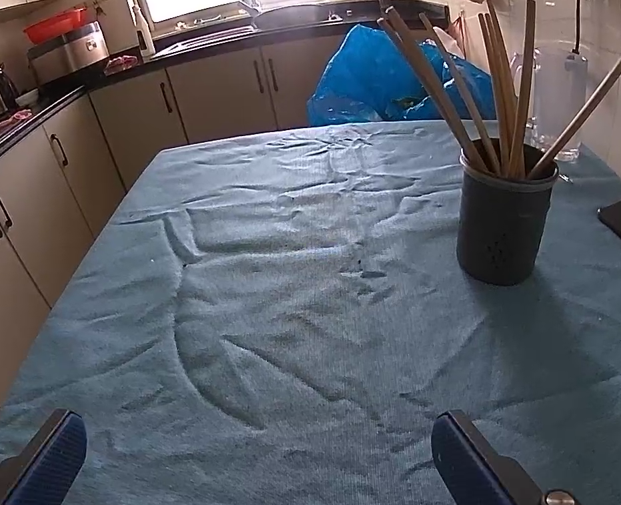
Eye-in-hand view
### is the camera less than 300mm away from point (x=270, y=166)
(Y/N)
N.

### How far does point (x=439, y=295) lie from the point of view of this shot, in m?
0.322m.

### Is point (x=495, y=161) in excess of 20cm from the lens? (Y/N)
Y.

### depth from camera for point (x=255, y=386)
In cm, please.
26.8cm.

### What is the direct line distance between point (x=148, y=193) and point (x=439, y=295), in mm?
405mm.

